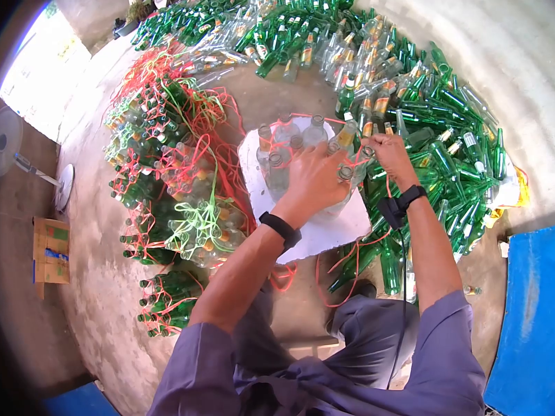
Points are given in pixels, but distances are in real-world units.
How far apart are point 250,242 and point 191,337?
0.167 m

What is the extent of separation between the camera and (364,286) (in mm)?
737

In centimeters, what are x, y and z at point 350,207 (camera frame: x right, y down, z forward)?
(21.6, -0.1, 61.3)

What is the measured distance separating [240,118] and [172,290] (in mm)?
826

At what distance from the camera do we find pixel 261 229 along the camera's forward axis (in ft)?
1.094

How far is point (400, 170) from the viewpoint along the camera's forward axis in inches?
13.54

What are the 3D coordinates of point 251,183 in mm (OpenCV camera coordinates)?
(-82, -77, 662)

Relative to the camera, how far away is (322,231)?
612mm

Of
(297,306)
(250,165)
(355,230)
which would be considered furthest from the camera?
(297,306)

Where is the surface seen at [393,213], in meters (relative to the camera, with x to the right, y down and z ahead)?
(0.211, 0.011, 0.352)

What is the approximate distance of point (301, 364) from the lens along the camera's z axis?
0.375 metres

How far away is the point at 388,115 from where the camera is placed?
2.796ft

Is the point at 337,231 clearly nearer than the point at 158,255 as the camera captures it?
Yes

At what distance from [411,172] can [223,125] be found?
2.906 ft

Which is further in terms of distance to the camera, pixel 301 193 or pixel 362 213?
pixel 362 213

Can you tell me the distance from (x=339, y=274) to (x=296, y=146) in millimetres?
547

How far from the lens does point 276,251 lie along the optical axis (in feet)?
1.055

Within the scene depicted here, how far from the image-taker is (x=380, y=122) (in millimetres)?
869

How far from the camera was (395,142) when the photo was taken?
1.178 feet

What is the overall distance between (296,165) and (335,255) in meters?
0.526

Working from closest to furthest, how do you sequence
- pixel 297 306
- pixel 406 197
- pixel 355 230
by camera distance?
pixel 406 197, pixel 355 230, pixel 297 306

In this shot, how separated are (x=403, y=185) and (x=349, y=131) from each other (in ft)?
0.531
